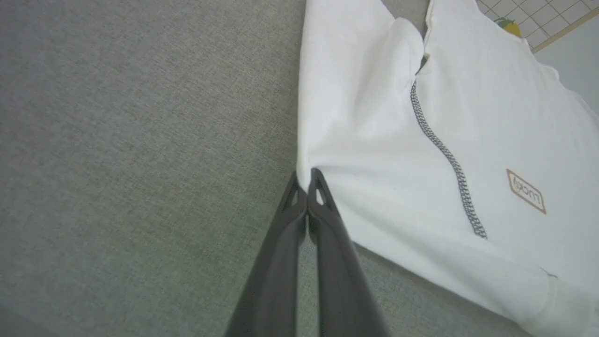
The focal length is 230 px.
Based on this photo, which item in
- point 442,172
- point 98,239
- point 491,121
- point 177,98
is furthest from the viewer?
point 491,121

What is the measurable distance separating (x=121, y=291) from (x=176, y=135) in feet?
0.278

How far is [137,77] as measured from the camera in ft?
0.461

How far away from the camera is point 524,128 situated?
249 mm

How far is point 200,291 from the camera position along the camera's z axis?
11.8 cm

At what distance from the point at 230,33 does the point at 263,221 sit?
137 mm

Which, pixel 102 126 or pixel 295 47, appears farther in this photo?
pixel 295 47

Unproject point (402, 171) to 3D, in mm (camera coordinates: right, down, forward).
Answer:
(73, 9, 160)

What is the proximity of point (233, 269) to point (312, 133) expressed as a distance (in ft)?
0.293

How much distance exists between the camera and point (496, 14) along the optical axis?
66.2 cm

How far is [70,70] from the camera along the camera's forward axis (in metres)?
0.132

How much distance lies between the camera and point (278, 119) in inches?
6.19

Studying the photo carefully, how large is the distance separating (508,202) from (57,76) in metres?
0.353

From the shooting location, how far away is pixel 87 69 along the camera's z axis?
0.135 metres

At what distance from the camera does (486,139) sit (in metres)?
0.218

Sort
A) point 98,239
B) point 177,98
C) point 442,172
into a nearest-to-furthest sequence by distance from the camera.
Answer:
point 98,239 < point 177,98 < point 442,172

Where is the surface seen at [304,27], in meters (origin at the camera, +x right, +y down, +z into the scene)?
(0.005, -0.101, 0.176)

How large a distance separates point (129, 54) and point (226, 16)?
0.245 feet

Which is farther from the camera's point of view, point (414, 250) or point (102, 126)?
point (414, 250)

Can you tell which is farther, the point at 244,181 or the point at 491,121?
the point at 491,121

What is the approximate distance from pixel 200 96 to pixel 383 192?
0.438 feet

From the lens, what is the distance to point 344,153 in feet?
0.480

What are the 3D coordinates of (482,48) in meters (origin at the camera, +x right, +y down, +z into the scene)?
(0.229, -0.136, 0.275)
